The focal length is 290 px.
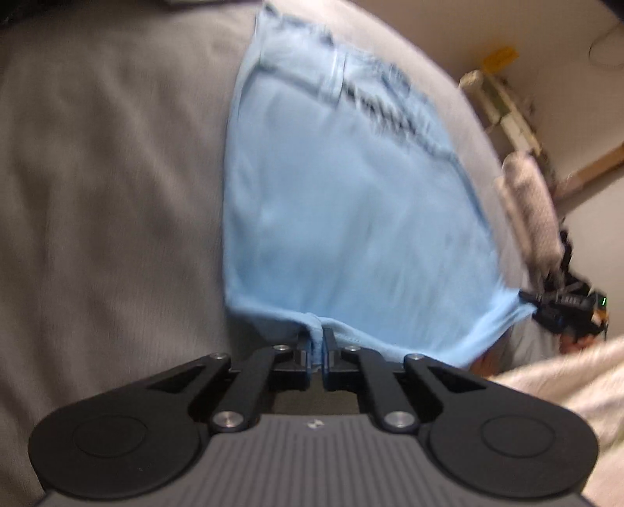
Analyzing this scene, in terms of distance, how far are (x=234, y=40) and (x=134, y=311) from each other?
13.24 inches

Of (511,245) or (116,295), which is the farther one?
(511,245)

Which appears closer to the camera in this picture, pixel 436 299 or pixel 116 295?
pixel 116 295

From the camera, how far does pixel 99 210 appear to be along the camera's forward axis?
14.7 cm

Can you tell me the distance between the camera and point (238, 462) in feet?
0.15

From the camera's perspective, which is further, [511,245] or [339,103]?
[511,245]

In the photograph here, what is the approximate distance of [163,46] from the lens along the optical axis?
0.21m

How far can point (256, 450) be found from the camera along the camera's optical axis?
5.0 cm

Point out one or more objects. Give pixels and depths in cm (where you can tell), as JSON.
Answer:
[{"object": "padded rail", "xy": [530, 206], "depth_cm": 58.6}, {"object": "grey fleece blanket", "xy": [101, 202], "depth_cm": 14.9}, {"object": "light blue T-shirt", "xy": [343, 218], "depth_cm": 26.6}, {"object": "cream fleece sleeve", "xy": [566, 374]}]

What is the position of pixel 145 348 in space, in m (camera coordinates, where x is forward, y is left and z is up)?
(0.142, 0.096, -0.047)

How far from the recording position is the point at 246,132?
23.5 centimetres

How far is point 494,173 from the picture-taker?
0.74m

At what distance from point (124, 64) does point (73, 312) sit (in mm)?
230

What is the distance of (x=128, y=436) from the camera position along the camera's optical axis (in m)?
0.05

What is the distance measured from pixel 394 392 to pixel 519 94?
2.32 meters

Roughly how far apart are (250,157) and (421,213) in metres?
0.23

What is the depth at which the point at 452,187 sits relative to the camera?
44.8cm

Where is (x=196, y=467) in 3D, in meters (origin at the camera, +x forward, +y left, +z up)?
(0.043, 0.023, -0.039)
